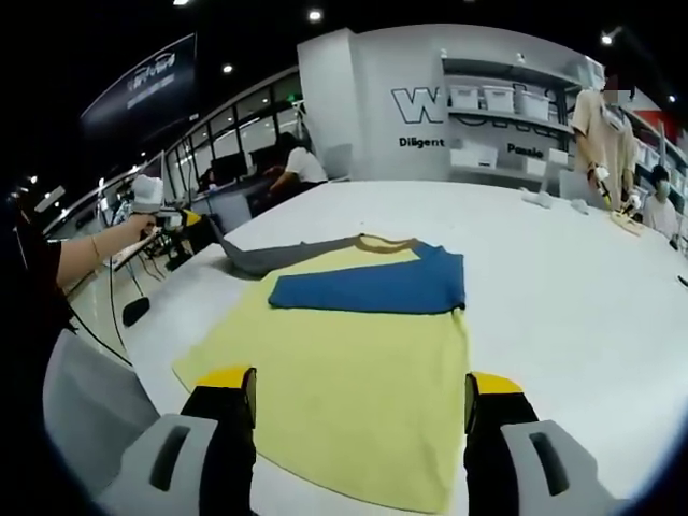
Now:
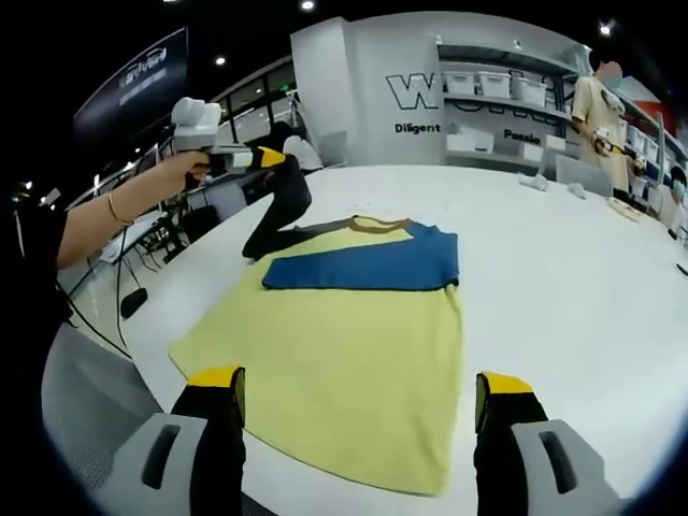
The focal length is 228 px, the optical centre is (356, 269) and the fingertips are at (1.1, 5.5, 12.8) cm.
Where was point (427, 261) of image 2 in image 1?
[434, 283]
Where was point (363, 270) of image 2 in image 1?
[370, 291]
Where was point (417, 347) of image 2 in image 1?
[424, 371]
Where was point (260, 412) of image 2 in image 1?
[266, 432]
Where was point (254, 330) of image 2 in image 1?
[260, 349]
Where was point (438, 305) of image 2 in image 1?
[444, 329]
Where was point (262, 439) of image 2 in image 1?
[269, 458]
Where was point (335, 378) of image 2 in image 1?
[342, 400]
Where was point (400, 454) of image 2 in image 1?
[404, 473]
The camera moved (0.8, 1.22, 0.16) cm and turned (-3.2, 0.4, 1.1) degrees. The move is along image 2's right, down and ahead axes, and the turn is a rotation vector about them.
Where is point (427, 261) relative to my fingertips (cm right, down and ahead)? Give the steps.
In image 1: (434, 283)
Lens distortion: small
With the camera's turn undone = (434, 283) rotated by (3.2, -0.4, -1.1) degrees = (432, 269)
Disparity in y = 269 - 261 = 8 px, too small to triangulate
Depth ~ 33.1 cm
Right of the camera ~ 10.7 cm
Down from the camera ~ -1.2 cm
Offset = (right, down, depth) - fingertips = (10.7, -1.2, 33.1) - (1.1, 5.5, 12.8) = (9.6, -6.7, 20.3) cm
Between the fingers? no
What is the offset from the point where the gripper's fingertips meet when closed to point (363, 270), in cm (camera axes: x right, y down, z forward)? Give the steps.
In image 1: (370, 291)
Lens distortion: small
With the camera's turn undone = (370, 291) rotated by (3.2, -0.4, -1.1) degrees = (369, 278)
Disparity in y = 278 - 270 = 8 px, too small to triangulate
Depth ~ 33.7 cm
Right of the camera = (x - centre x) * depth / focal length = (363 - 356) * 33.7 / 228 = 1.0 cm
Down from the camera = (y - centre y) * depth / focal length = (270 - 269) * 33.7 / 228 = 0.1 cm
Offset = (right, down, depth) - fingertips = (1.0, 0.1, 33.7) - (1.1, 5.5, 12.8) = (-0.1, -5.4, 20.9) cm
Between the fingers? no
